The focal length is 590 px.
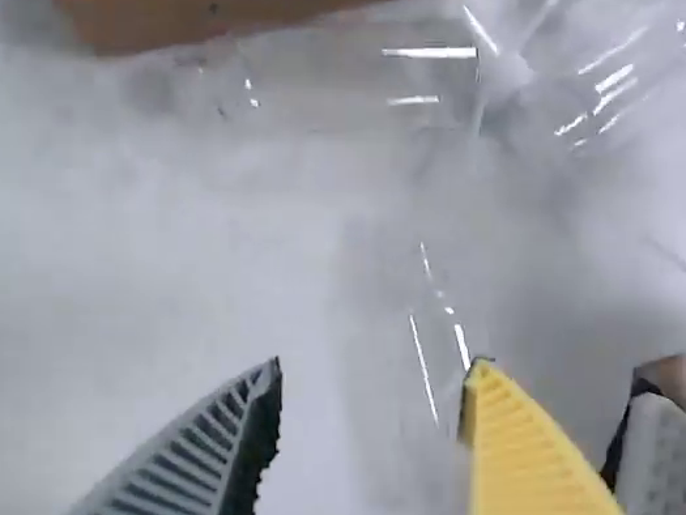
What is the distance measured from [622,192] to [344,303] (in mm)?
136

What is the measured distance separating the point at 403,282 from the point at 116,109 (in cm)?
13.6

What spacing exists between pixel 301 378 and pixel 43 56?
165 mm

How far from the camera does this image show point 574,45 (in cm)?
26.9

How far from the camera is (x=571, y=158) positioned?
0.27m

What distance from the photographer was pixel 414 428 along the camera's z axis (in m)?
0.25

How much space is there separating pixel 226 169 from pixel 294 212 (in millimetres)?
33

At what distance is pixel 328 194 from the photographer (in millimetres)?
245

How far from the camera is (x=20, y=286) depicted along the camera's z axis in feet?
0.74

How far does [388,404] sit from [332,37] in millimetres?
157

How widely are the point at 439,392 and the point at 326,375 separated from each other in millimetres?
50

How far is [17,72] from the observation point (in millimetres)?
229

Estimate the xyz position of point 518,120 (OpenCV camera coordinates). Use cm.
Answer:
(7.7, -6.0, 26.1)

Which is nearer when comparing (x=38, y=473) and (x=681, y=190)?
(x=38, y=473)

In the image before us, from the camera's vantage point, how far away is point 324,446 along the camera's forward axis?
24.5 cm

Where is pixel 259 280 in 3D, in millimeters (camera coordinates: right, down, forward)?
(-34, 9, 240)

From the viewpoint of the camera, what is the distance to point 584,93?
26.8cm

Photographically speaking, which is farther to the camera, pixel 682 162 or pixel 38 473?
pixel 682 162

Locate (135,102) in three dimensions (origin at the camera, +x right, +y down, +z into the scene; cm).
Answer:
(-8.3, -6.2, 23.4)

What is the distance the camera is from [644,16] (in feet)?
0.91
